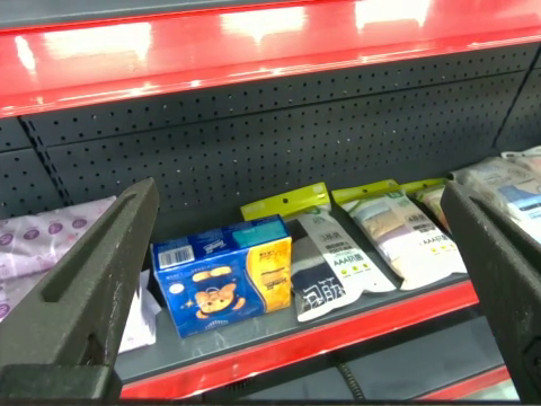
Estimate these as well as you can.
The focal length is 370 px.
the blue carton near <221, 276> camera range = 43.9 cm
more distant: the surface at <244, 155> or the surface at <175, 64> = The surface at <244, 155>
Distance (the surface at <248, 337>, the blue carton near <221, 276>) = 11.5 cm
closest between the surface at <317, 259> and the surface at <317, 34> = The surface at <317, 34>
